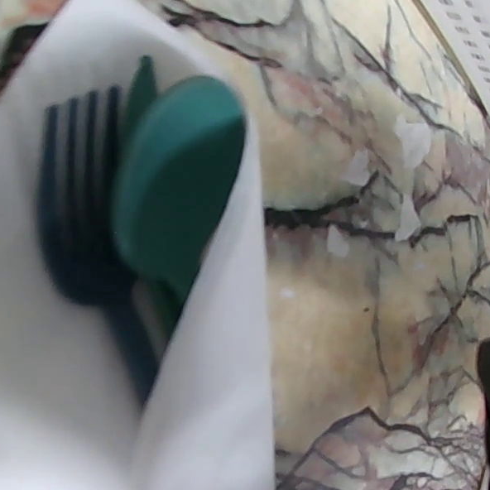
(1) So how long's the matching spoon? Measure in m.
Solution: 0.047 m
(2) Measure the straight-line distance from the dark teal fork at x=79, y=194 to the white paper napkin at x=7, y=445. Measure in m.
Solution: 0.058 m
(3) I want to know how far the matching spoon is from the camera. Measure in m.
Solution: 0.120 m
